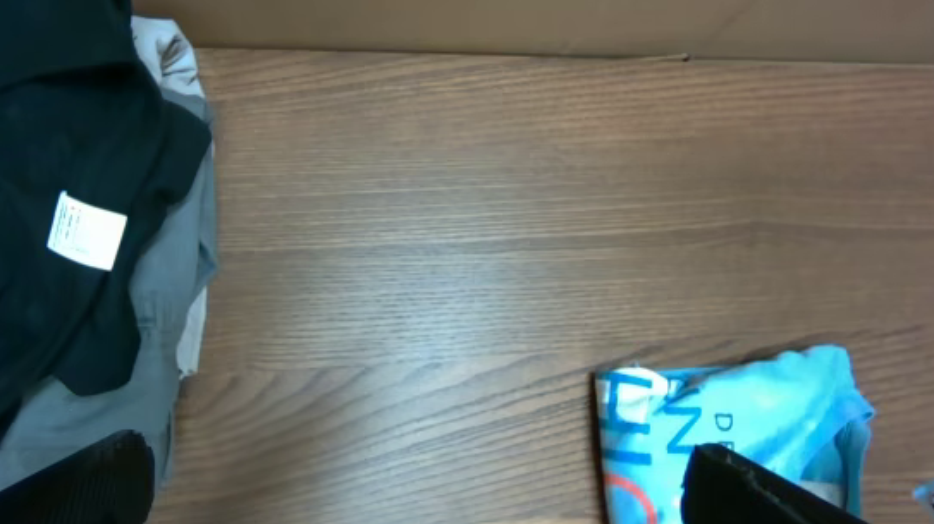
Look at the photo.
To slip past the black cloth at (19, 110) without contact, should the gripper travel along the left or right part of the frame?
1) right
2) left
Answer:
1
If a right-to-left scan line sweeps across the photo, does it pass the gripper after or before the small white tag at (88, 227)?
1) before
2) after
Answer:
1
